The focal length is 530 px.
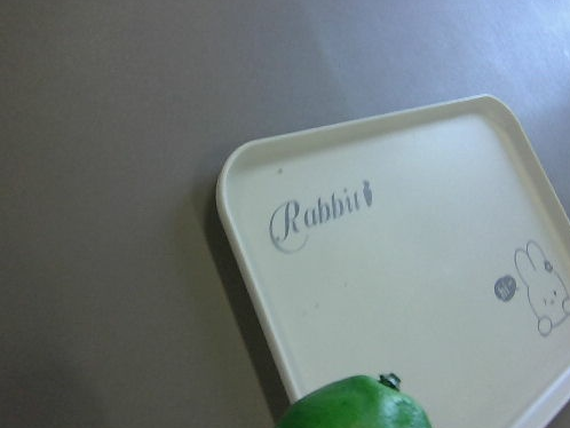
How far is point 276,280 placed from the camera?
0.903 feet

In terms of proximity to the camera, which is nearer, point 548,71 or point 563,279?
point 563,279

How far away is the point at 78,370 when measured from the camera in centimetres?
22.1

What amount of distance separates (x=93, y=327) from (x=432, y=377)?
19.2 centimetres

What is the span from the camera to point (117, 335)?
0.23m

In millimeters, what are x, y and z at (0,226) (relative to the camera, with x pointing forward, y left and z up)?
(224, 119, -5)

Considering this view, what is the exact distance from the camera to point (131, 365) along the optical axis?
23.2 cm

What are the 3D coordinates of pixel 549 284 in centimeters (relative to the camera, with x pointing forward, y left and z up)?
(41.1, -20.5, -5.5)

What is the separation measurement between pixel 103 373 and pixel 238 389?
63 mm

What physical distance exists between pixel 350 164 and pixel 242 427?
169mm

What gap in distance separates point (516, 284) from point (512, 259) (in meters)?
0.02

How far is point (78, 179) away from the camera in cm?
24.9

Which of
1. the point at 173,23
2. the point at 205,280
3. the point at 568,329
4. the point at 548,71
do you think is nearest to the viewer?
the point at 205,280

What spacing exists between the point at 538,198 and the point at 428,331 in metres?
0.19

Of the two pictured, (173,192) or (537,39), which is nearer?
(173,192)

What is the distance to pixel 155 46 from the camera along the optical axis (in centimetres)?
29.9

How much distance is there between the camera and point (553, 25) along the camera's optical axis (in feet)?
1.95

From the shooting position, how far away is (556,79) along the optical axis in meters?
0.55

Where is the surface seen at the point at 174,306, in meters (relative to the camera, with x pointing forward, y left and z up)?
(0.251, 0.052, -0.043)

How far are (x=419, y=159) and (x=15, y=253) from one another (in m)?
0.27

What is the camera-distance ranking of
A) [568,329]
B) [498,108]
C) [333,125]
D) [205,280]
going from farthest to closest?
[498,108] > [568,329] > [333,125] > [205,280]

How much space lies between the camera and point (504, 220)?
1.341 feet

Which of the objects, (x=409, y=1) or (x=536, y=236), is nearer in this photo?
(x=536, y=236)
